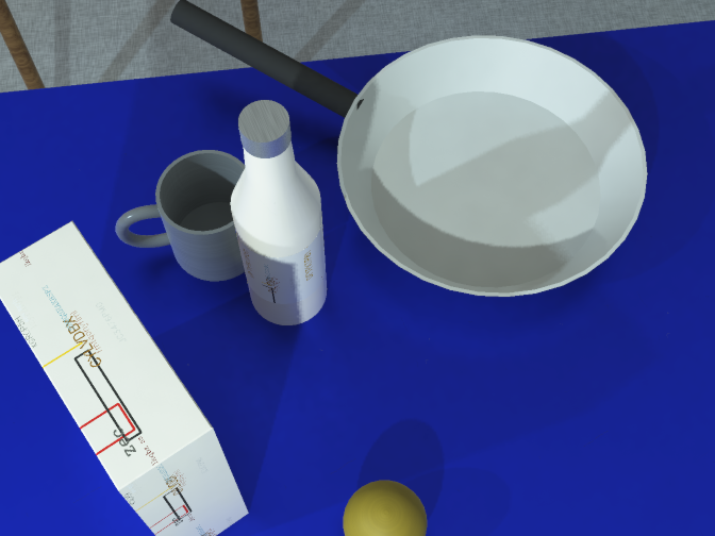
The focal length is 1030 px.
I'm wondering how far the box at (x=119, y=386) is from point (x=219, y=469). Roughly is fine. Write numbers in words.
Answer: nine centimetres
Between the box at (x=119, y=386) and the bottle at (x=278, y=220), which is at greater depth?
Answer: the bottle
So is the mug at (x=194, y=207) further from the camera than 180 centimetres, would you say? Return a boolean.
Answer: false
Is point (x=360, y=212) more remote from the camera than point (x=219, y=469)? Return a boolean.
Answer: true
What depth would a depth sensor at the camera report for the pan at (x=474, y=157)? Roughly is fine. Write numbers in words.
Answer: eighty-five centimetres
Along the viewing direction, how far away is point (x=453, y=197)? Roughly is fine. Write numbers in words.
Answer: eighty-four centimetres
